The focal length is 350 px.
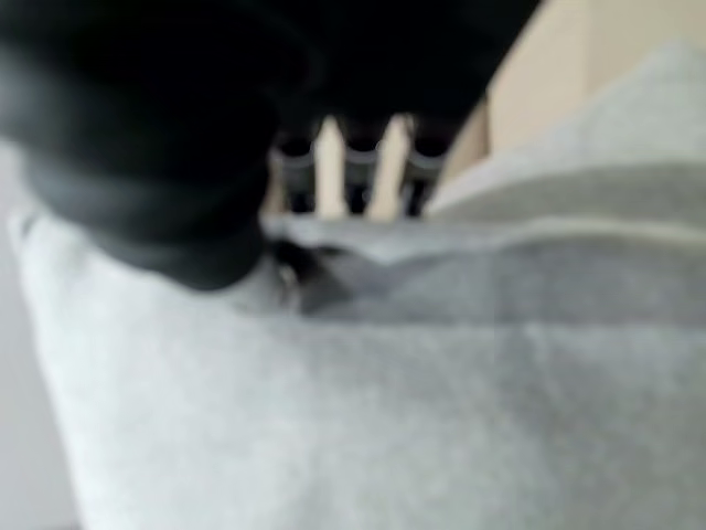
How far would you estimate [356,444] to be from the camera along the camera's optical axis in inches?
3.78

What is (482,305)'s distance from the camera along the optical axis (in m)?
0.106

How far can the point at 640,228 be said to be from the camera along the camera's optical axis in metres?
0.108

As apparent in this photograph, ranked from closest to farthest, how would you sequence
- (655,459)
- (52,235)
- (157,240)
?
(157,240) < (655,459) < (52,235)

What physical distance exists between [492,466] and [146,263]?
0.096m

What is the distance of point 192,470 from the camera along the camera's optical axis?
0.329 ft

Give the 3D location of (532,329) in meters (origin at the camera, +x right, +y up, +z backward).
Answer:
(0.059, -0.014, -0.105)

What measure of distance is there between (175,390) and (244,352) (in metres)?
0.023

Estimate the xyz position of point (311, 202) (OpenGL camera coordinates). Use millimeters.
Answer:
(-9, 29, -127)

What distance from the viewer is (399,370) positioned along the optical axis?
101 mm

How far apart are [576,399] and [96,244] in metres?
0.122

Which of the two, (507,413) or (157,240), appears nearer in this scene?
(157,240)

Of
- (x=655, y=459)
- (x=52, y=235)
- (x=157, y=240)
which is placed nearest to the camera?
(x=157, y=240)

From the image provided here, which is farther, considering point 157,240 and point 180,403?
point 180,403

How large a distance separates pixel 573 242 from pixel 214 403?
11.8cm

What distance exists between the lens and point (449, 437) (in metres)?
0.094

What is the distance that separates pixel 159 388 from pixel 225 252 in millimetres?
60

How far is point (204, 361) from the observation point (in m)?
0.107

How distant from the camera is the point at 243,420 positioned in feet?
0.335

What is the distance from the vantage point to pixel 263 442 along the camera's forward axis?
0.327ft

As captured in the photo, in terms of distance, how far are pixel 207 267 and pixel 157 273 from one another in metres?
0.010

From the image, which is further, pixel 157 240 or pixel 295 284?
pixel 295 284

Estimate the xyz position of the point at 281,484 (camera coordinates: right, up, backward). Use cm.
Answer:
(-1.5, -5.6, -9.6)
